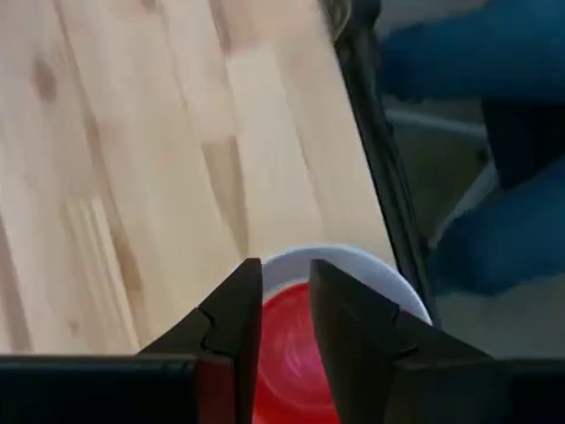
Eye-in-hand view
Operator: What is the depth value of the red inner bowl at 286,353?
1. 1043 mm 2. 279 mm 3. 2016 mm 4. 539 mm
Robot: 2
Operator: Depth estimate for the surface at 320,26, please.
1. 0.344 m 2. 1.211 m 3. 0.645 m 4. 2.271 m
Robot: 1
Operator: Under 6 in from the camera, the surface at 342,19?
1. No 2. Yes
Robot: 1
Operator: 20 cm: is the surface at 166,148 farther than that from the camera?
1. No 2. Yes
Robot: 2
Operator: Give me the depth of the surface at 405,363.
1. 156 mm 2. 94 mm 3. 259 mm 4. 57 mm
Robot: 4
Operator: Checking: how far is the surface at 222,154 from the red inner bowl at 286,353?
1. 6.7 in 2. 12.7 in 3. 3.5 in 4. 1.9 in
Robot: 1
